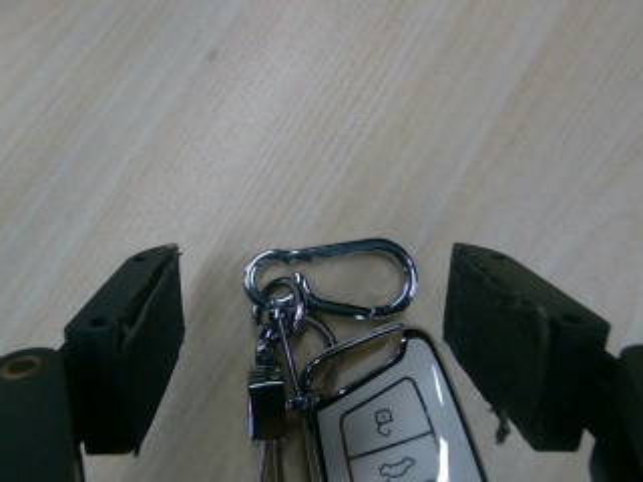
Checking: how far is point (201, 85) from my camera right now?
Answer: Roughly 12.2 centimeters.
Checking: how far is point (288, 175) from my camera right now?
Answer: Roughly 12.2 centimeters.
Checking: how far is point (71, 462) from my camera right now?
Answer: Roughly 4.5 centimeters.
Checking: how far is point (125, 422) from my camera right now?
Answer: Roughly 6.4 centimeters.
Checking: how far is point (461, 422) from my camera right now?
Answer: Roughly 10.4 centimeters.
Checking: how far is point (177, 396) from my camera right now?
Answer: Roughly 11.3 centimeters.
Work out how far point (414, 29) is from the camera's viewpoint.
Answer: It's 13.1 centimeters away.
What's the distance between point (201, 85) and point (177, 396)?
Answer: I'd say 8.7 centimeters.
